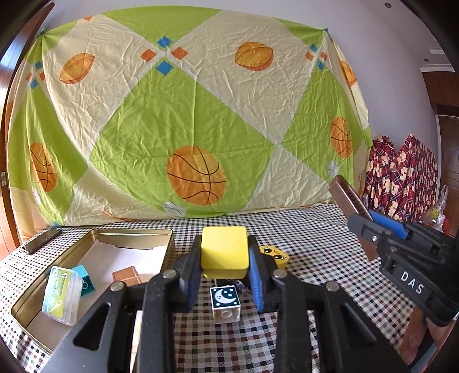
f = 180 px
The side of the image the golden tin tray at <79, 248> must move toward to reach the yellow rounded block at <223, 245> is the right.
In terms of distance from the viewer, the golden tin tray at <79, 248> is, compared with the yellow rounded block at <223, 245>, farther.
